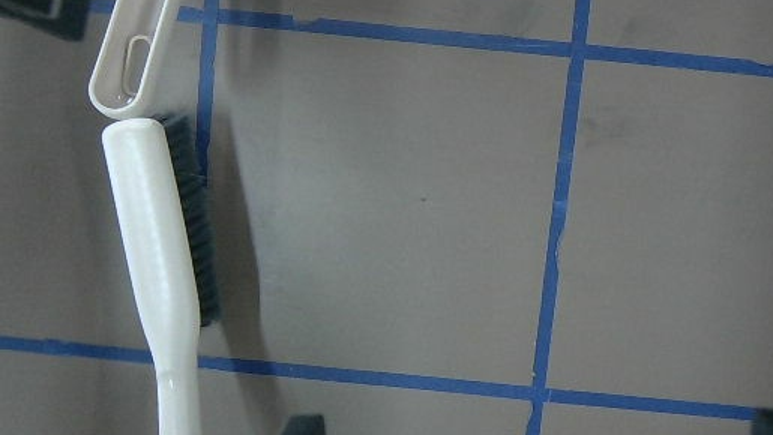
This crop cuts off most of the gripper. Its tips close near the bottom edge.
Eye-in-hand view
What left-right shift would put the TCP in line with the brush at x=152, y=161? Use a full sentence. To line the gripper up with the brush at x=152, y=161, it needs to move 21.1 cm to the left.
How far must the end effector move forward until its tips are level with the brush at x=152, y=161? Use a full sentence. To be level with the brush at x=152, y=161, the gripper must still advance 25.8 cm.
